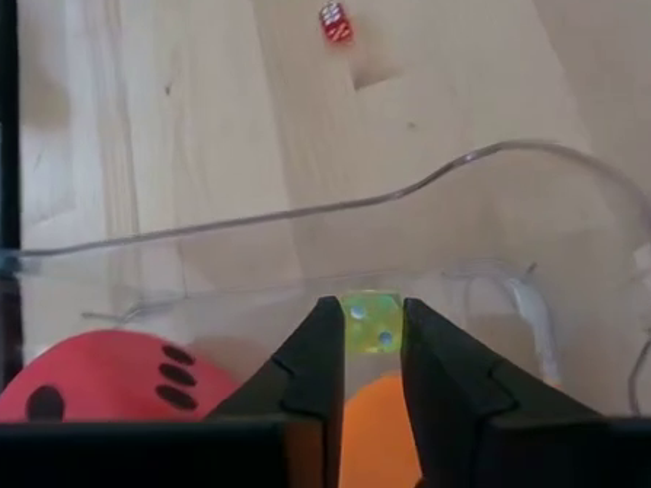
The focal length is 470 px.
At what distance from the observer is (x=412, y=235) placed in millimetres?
220

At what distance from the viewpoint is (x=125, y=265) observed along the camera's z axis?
0.890 feet

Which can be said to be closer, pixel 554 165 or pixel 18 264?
pixel 554 165

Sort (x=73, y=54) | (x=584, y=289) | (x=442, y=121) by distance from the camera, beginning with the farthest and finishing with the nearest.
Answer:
(x=73, y=54), (x=442, y=121), (x=584, y=289)

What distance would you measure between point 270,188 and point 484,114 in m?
0.113

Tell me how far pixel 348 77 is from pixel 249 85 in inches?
2.31

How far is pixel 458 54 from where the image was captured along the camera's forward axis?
23.1 cm

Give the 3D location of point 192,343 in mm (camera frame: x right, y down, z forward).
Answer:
(-69, 51, 246)

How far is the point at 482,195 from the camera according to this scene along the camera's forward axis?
213 millimetres

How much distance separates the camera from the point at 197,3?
29.4cm

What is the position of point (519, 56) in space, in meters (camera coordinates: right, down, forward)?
(0.092, -0.089, 0.221)

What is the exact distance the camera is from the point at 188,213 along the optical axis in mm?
264

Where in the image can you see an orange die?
(369,426)

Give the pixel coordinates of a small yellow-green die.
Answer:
[375, 329]

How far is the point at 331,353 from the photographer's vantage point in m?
0.077

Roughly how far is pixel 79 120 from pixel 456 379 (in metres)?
0.314

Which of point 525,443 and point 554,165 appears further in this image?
point 554,165

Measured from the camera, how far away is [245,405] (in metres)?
0.061

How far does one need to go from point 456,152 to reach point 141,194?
179 millimetres
